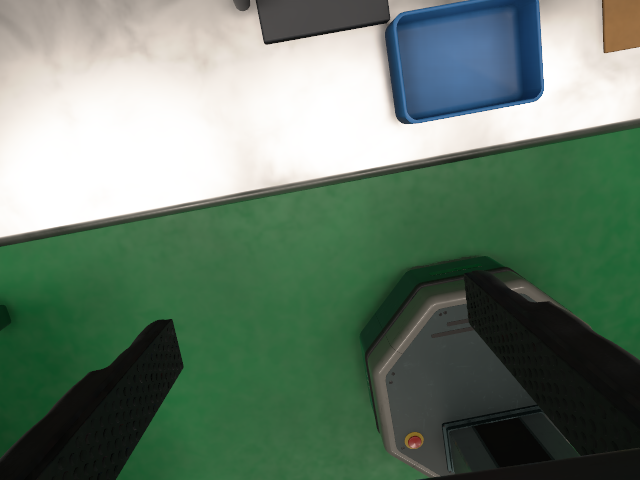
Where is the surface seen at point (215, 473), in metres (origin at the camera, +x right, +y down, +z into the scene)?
(-0.323, 0.722, 1.427)

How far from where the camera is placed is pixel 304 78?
373 millimetres

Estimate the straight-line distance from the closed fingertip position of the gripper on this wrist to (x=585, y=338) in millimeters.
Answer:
107

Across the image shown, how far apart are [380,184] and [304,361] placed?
0.56m

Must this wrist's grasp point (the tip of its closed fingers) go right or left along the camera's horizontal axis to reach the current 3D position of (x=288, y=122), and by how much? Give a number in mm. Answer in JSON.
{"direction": "left", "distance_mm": 26}

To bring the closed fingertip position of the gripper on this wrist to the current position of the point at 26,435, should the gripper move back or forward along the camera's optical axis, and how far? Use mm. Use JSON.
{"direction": "back", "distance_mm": 81}

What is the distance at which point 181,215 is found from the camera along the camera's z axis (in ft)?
4.07

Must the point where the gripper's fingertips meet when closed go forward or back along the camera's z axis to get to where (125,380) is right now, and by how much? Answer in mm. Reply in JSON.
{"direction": "back", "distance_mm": 51}

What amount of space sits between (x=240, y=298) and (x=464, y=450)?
68.5 centimetres

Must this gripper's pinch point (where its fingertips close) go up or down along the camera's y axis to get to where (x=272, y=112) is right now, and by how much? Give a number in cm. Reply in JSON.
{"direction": "up", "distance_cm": 14.0}

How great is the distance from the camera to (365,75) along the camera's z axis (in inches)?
14.80

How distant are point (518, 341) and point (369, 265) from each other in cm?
116.1

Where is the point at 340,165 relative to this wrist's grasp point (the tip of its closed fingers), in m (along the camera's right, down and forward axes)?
(0.017, -0.099, 0.186)

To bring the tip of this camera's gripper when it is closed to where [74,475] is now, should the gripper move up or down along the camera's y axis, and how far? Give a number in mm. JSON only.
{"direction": "down", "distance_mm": 25}

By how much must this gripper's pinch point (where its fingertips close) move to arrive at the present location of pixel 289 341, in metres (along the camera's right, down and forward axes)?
(-0.089, 0.259, 1.137)

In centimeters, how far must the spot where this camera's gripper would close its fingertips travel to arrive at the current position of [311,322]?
114.7

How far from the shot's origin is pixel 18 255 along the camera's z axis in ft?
4.05

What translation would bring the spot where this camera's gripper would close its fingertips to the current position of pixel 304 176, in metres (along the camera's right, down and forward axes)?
(-0.014, -0.090, 0.186)

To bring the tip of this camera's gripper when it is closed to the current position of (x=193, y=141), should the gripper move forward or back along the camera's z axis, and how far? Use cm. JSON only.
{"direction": "forward", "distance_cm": 17.4}

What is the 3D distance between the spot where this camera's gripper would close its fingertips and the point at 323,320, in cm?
114.7
